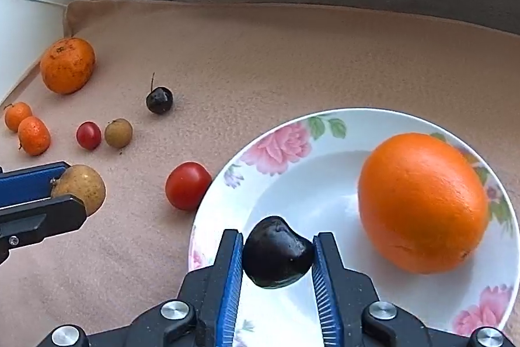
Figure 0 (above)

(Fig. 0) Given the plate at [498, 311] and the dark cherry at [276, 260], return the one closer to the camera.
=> dark cherry
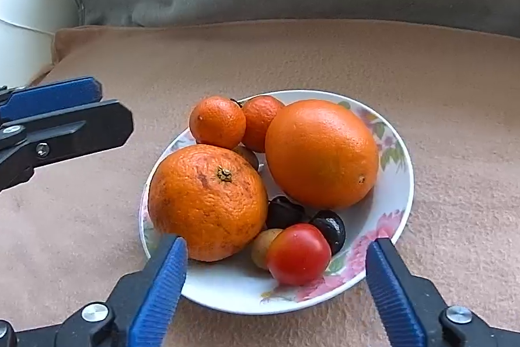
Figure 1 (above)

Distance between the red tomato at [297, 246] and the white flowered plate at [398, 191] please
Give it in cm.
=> 7.1
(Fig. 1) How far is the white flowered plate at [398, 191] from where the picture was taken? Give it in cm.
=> 20.1
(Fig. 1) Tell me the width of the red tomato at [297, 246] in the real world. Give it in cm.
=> 3.3
